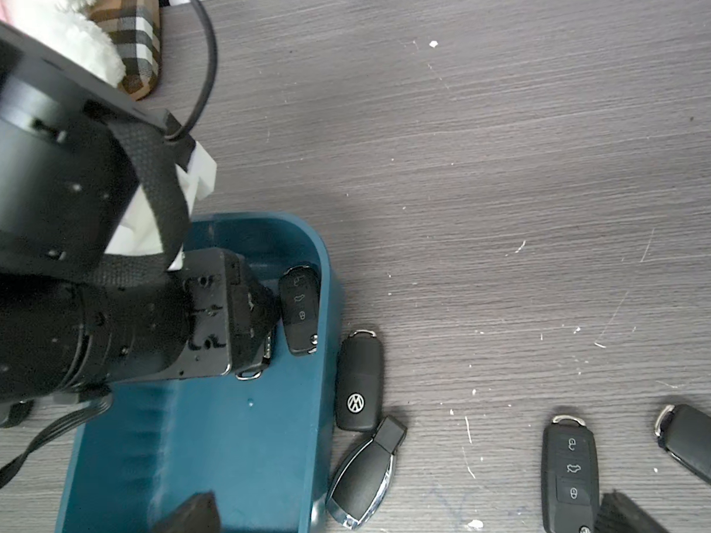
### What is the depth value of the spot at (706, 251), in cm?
24.8 centimeters or so.

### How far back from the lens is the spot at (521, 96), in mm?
It's roughly 337 millimeters from the lens.

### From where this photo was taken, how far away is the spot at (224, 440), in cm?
Estimated at 32.3 centimeters.

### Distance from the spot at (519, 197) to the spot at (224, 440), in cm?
It comes to 29.6 centimeters.

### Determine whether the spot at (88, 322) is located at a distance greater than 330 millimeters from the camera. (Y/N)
N

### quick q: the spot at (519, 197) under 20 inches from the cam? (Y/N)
Y

